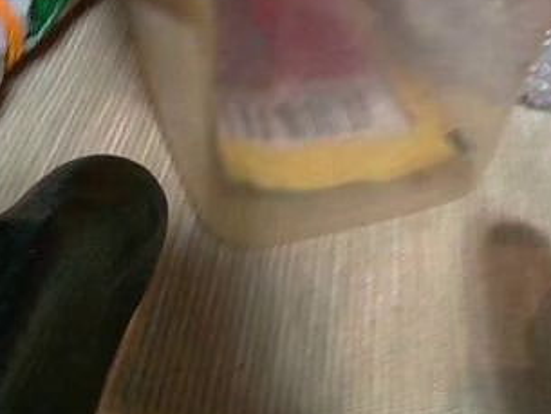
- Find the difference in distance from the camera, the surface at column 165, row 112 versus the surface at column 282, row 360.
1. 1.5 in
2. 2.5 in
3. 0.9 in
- 3.
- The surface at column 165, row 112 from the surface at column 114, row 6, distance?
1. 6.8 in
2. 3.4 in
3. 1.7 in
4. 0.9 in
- 3.
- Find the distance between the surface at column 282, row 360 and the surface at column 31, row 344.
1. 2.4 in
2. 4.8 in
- 1.
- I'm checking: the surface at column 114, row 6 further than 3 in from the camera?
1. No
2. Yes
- 2.
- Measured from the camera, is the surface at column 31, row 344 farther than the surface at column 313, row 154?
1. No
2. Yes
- 1.
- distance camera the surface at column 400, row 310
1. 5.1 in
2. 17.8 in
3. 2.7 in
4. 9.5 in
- 1.
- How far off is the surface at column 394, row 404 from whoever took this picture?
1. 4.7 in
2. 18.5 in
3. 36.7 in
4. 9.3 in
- 1.
